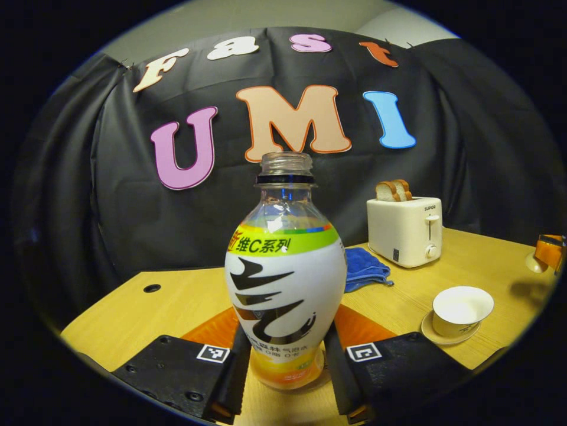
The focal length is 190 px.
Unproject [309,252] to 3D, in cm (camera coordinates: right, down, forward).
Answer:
(1.1, 1.9, 7.6)

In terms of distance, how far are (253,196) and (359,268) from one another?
1.348ft

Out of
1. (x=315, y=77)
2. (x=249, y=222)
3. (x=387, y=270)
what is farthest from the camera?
(x=315, y=77)

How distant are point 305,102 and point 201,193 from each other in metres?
0.515

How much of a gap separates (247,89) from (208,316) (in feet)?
2.475

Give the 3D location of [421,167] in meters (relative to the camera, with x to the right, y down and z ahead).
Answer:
(0.534, -0.207, 0.574)

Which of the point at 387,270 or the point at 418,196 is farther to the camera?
the point at 418,196

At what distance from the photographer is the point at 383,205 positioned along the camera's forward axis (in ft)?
1.393

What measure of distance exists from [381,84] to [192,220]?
100.4 centimetres

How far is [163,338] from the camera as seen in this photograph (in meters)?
0.061

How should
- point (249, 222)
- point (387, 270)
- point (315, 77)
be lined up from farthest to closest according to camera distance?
point (315, 77), point (387, 270), point (249, 222)

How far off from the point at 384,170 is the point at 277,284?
68.7cm

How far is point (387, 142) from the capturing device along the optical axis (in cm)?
58.9

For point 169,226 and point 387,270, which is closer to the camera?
point 387,270

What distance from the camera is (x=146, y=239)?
1.939 ft

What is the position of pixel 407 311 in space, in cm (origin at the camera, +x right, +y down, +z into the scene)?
(19.6, 17.8, 21.5)

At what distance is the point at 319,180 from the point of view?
61.3 centimetres

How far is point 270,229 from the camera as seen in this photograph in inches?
3.19

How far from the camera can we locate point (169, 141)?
1.929 feet

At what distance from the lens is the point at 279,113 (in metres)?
0.550

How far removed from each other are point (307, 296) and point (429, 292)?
0.328 metres

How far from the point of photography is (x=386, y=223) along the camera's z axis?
41.1 cm

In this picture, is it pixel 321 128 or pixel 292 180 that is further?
pixel 321 128
